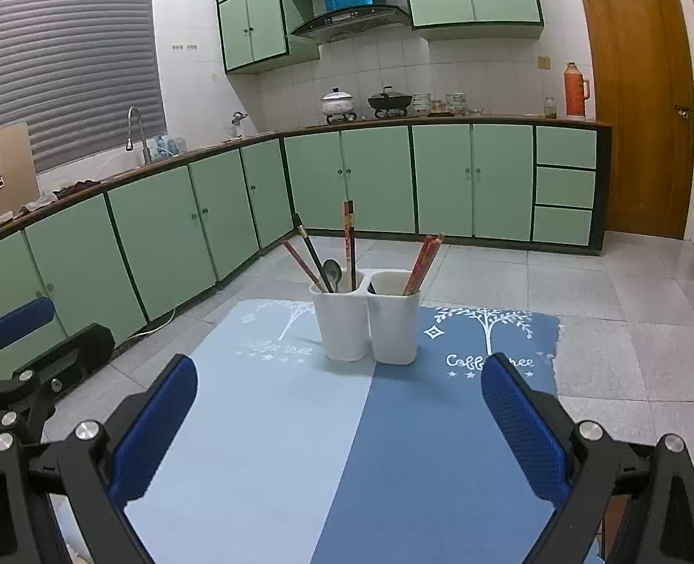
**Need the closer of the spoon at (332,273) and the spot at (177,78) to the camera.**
the spoon at (332,273)

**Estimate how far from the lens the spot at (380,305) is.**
0.45 m

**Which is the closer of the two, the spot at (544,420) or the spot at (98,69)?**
the spot at (544,420)

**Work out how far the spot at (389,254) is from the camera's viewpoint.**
2.09 m

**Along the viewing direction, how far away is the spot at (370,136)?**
2.01 m

